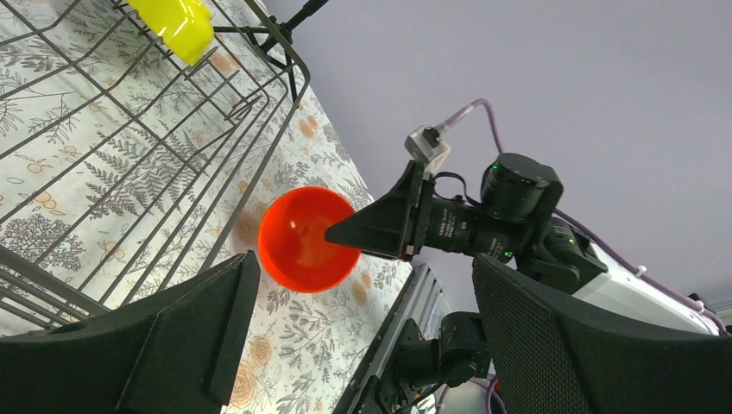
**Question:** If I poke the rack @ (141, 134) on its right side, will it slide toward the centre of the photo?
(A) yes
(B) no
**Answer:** (B) no

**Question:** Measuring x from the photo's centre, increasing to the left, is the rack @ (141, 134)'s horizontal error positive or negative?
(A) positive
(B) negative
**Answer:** (A) positive

